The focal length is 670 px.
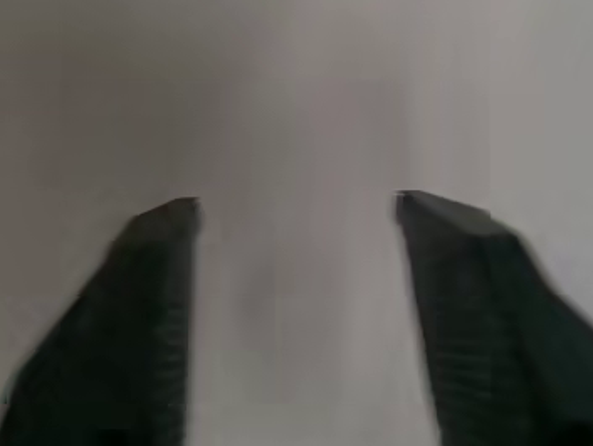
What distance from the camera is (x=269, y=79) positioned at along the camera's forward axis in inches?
4.89

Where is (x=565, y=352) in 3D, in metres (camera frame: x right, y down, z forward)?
(0.025, 0.012, 0.065)

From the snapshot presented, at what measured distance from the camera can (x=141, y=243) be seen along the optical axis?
0.252ft

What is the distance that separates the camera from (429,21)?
5.17 inches

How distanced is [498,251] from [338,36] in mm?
69

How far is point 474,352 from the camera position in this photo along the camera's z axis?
0.235 ft

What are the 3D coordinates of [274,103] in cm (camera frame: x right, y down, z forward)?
(-0.4, -2.2, 12.3)

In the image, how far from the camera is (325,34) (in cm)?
12.8

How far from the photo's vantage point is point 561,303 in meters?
0.069

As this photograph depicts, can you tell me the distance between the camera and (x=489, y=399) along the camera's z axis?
68 millimetres

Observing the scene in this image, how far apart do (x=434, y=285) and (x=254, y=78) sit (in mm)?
60

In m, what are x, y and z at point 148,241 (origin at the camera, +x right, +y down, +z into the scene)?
(-0.017, 0.002, 0.077)

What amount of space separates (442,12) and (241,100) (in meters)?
0.045

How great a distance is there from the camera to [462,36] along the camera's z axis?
0.431 feet

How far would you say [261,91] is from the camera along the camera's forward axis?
4.85 inches
